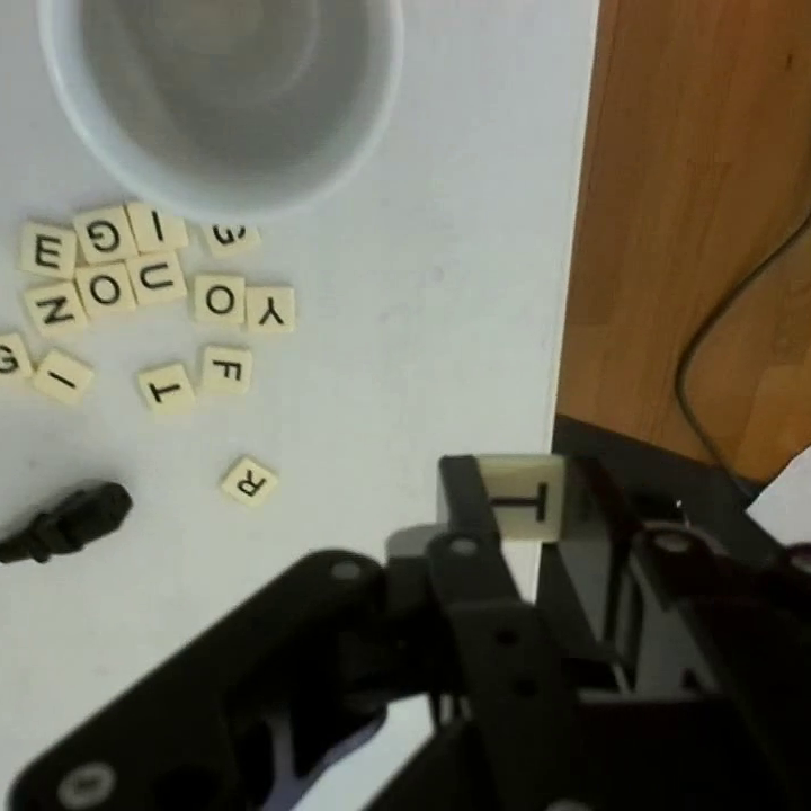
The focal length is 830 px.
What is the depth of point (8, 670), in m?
0.398
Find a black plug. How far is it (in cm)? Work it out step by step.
Pixel: (83, 519)
Edges: (2, 561), (129, 493)
Apparent size = √((129 − 2)² + (561 − 493)²) = 144 px
Physical size ≈ 5.9 cm
Distance = focal length × physical size ÷ apparent size = 830 × 5.9 ÷ 144 = 34.0 cm
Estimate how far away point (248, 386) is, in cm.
33.7
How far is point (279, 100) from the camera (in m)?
0.279
